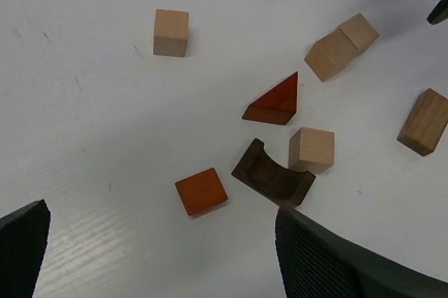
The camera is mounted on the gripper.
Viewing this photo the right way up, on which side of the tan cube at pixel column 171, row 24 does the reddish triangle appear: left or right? right
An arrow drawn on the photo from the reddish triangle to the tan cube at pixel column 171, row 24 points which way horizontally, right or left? left
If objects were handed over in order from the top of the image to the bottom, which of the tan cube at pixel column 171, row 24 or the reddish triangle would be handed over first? the tan cube
